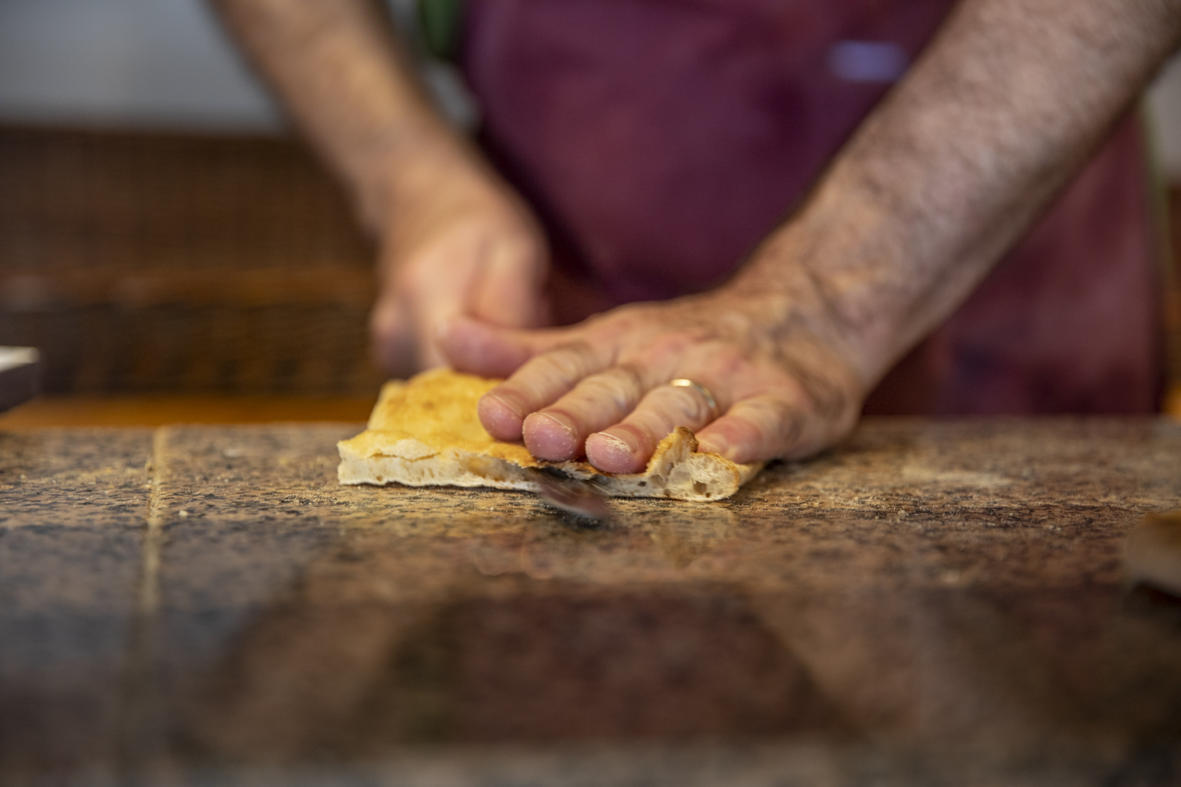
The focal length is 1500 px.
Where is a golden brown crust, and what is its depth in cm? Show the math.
Position in the image: (472, 458)
Edge pixels: (338, 444), (749, 479)
Apparent size = sqrt((749 - 338)^2 + (479 - 444)^2) = 412 px
Real size ≈ 15.0 cm
Depth = focal length * real size / apparent size = 1500 * 15.0 / 412 = 54.6 cm
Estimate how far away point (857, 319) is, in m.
0.678
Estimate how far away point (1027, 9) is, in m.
0.696
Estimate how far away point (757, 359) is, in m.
0.620
